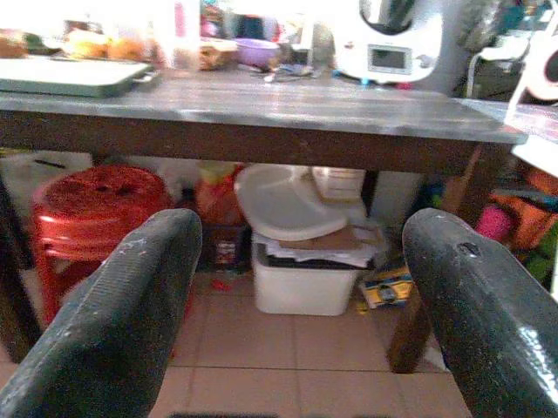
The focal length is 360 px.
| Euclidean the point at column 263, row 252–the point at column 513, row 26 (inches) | 38.3 |
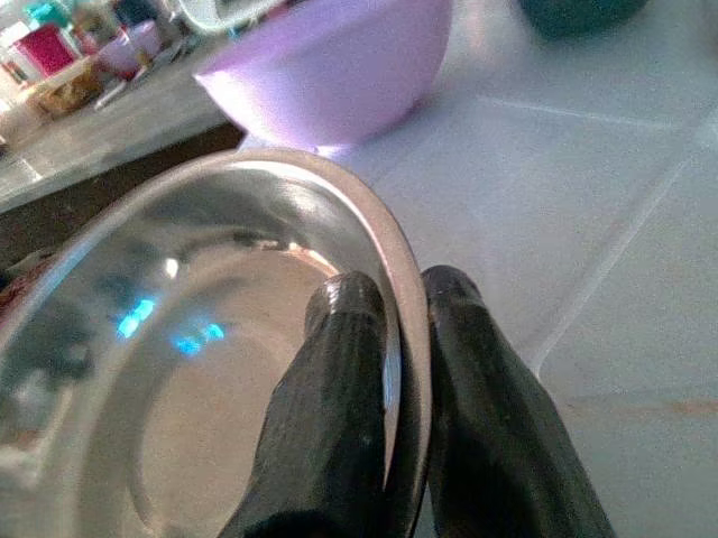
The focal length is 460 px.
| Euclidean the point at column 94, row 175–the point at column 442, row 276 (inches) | 24.4 |
